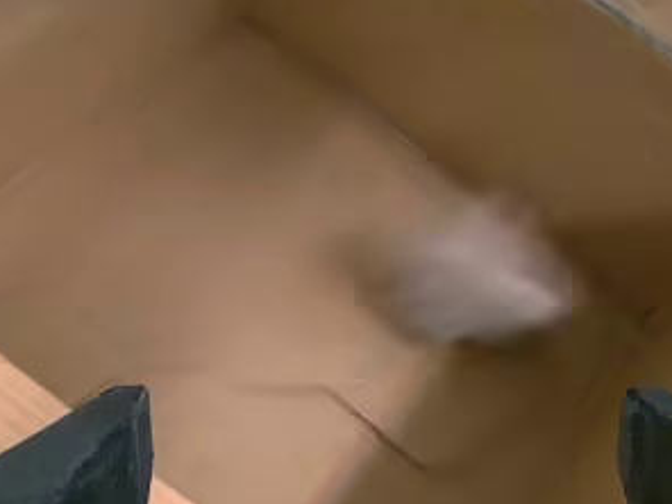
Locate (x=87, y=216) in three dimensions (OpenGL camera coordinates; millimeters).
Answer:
(-84, 12, -299)

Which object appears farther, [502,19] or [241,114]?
[241,114]

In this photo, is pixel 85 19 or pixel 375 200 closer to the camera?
pixel 85 19

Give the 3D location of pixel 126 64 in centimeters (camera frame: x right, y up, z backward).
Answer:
(-7.2, 6.3, -30.3)

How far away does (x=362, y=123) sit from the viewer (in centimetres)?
34.0

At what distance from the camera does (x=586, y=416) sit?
11.88 inches

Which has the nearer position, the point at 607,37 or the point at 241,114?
the point at 607,37

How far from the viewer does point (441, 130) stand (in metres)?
0.326

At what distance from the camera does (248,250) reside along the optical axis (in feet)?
1.002

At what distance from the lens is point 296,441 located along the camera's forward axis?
0.279 m

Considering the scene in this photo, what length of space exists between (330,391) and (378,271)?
0.158 ft

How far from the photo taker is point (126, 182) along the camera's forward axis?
308 millimetres

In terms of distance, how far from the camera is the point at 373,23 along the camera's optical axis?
309 mm

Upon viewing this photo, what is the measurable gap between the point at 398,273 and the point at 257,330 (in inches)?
2.17

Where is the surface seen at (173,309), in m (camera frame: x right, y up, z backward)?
(-0.053, -0.019, -0.289)

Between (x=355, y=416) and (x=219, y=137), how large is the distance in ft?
0.370

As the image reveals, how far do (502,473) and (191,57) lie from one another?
0.188 metres

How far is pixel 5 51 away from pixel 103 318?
0.088m

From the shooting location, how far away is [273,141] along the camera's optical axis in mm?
328

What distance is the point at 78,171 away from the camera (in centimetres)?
30.6

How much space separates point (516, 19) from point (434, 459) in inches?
5.44
